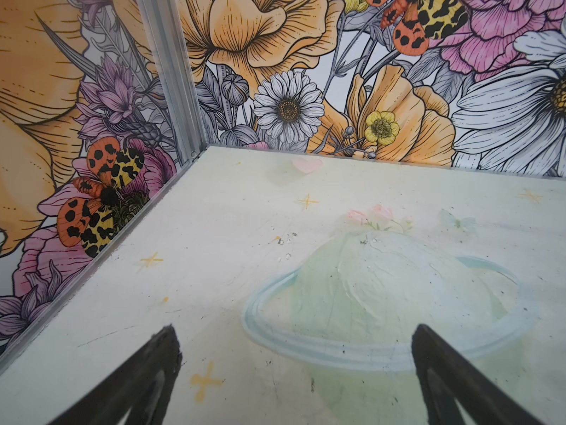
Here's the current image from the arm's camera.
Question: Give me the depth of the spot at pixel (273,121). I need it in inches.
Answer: ~17.6 inches

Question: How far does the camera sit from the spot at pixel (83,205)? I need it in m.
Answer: ~0.305 meters

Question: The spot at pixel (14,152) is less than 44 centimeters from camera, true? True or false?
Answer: true

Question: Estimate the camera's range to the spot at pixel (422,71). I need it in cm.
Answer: ~34.4 centimeters

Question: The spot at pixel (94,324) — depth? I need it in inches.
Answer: ~8.6 inches

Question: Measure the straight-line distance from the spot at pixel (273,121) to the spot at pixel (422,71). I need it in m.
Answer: ~0.256 meters

